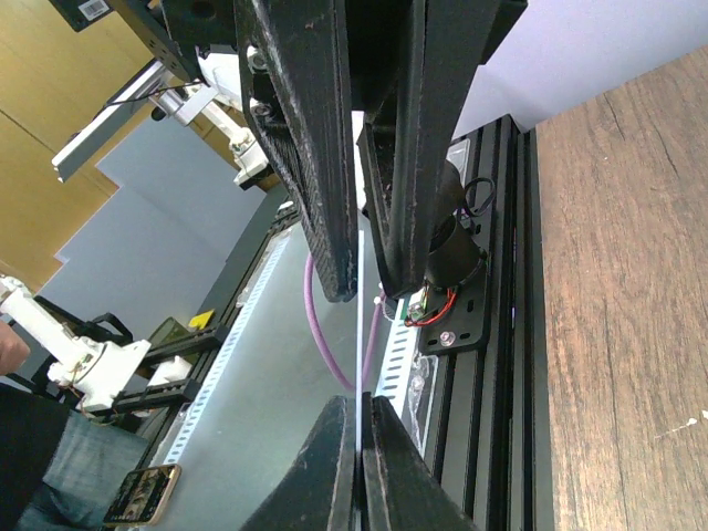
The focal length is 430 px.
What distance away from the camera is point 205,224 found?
367.4 centimetres

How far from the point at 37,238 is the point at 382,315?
10.537 feet

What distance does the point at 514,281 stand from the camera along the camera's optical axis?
0.423m

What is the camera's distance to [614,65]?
0.551 meters

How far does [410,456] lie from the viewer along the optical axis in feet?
0.215

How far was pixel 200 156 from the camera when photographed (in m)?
3.766

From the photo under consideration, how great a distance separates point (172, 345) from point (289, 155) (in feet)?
2.669

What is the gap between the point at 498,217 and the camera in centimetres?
49.1

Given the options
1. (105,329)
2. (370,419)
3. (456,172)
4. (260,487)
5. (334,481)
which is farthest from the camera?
(105,329)

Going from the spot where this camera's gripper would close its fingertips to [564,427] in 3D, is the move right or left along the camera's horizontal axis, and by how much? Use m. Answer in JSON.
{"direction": "right", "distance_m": 0.148}

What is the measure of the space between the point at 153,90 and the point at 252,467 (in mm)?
630

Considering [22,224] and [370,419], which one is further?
[22,224]

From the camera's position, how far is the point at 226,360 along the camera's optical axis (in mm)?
712

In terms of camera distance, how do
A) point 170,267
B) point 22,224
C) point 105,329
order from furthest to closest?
1. point 170,267
2. point 22,224
3. point 105,329

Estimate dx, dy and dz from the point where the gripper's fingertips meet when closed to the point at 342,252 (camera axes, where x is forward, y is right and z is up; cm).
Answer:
(0.2, -0.4, 3.7)

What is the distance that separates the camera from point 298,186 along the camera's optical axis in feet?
0.399

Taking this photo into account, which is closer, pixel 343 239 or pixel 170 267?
pixel 343 239

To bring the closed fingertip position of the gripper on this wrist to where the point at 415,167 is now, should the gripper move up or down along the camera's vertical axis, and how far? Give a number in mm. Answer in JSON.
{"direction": "up", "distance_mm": 57}

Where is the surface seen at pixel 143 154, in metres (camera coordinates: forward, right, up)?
(3.432, -1.670, 0.890)

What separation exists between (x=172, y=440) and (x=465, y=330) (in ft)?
1.636

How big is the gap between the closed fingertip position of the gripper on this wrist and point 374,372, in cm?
36.8

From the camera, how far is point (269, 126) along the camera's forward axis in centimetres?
13.1

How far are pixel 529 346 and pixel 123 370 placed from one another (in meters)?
0.791

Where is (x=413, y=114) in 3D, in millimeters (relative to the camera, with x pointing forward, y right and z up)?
(96, 14, 34)

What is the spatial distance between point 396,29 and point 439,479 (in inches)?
12.80

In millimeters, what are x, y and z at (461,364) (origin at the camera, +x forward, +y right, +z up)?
(392, 100, -90)

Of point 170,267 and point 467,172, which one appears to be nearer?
point 467,172
